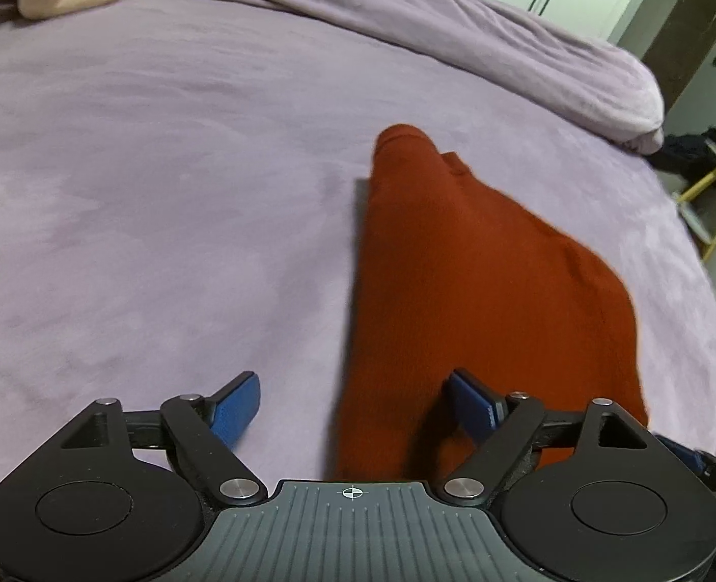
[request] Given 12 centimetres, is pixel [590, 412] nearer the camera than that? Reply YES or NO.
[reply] YES.
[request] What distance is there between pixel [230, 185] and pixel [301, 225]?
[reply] Approximately 6.5 centimetres.
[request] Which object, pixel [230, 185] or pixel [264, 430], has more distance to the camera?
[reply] Pixel [230, 185], it's more distant.
